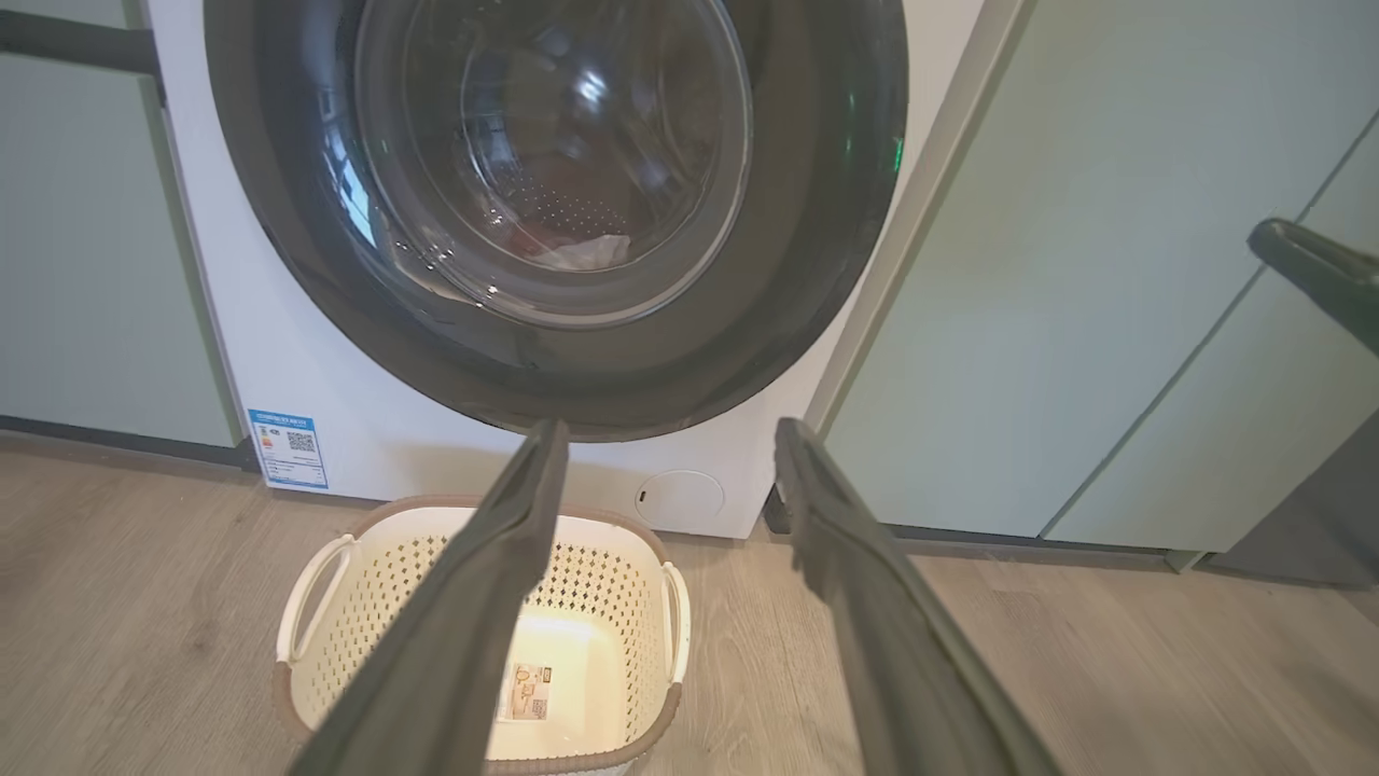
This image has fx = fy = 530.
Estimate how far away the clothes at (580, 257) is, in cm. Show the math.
Physical size ≈ 8.1 cm
Opposite edges: (544, 266), (628, 246)
Size in pixels = √((628 − 544)² + (266 − 246)²) = 86 px
Depth = focal length × physical size / size in pixels = 530 × 8.1 / 86 = 49.9 cm
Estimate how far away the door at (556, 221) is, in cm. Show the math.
Physical size ≈ 47.9 cm
Opposite edges: (260, 221), (883, 221)
Size in pixels = 883 − 260 = 623 px
Depth = focal length × physical size / size in pixels = 530 × 47.9 / 623 = 40.7 cm
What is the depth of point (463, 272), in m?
0.486
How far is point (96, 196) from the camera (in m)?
0.427
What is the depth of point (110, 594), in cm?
51.6
